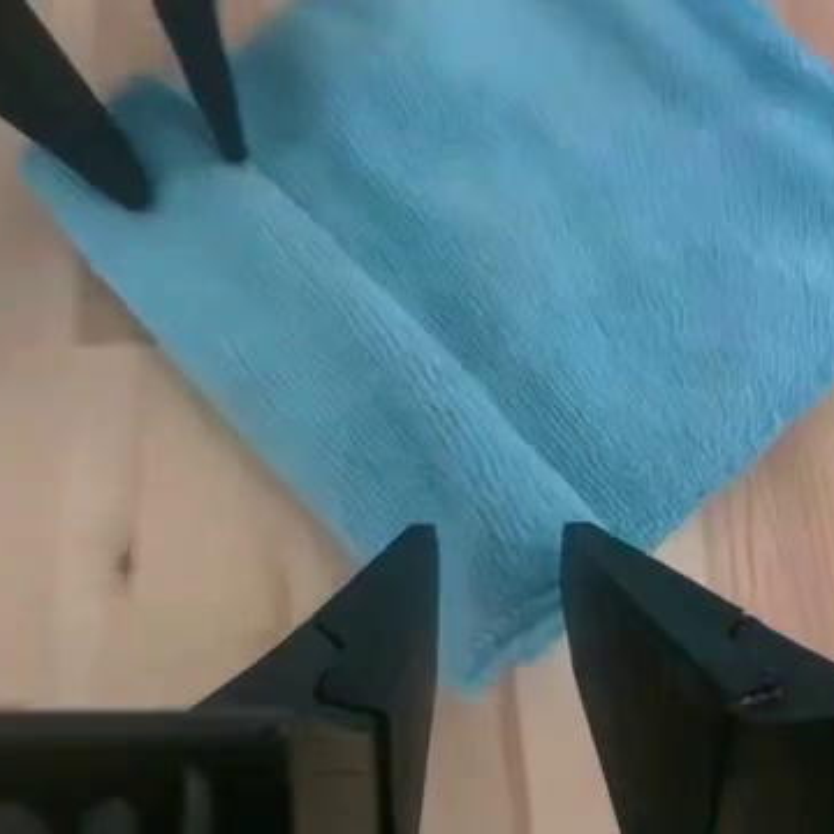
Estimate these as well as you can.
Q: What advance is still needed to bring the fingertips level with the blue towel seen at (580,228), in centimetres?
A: 8.0 centimetres
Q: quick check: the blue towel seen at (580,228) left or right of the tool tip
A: Right
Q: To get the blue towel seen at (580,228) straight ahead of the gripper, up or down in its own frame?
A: Up
